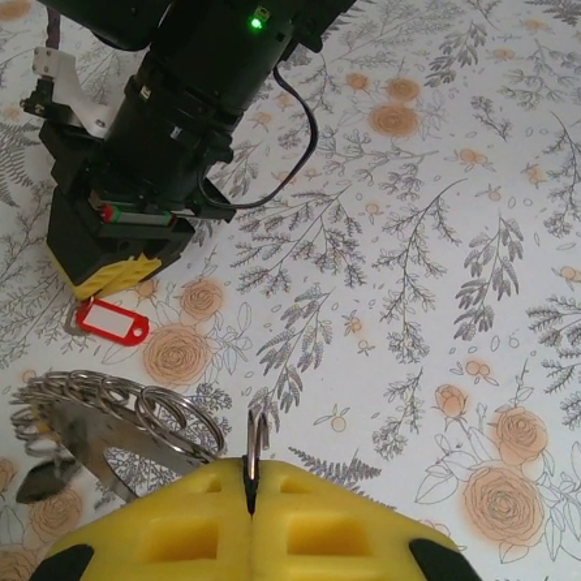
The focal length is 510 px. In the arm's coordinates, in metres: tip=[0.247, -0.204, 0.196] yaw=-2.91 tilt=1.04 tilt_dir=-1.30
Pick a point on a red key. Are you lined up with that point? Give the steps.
Red key: pixel (110, 319)
Spot straight below the gripper: (271, 576)
Gap right in the picture ~ -0.097 m
Gap up in the picture ~ 0.143 m
Picture right, in the arm's axes = (cos(yaw), sin(yaw)) = (cos(-2.91), sin(-2.91)) = (-0.973, -0.230)
Picture up, in the arm's axes = (-sin(yaw), cos(yaw)) = (0.230, -0.973)
Move = gap right * picture right + gap up * picture up = -0.097 * (-0.973, -0.230) + 0.143 * (0.230, -0.973) = (0.127, -0.117) m
Goal = tip + move = (0.247, -0.204) + (0.127, -0.117) = (0.374, -0.321) m
Length of the move = sqrt(0.127**2 + (-0.117)**2) = 0.173 m
Lined up (within 0.02 m)? 0.173 >= 0.02, so no
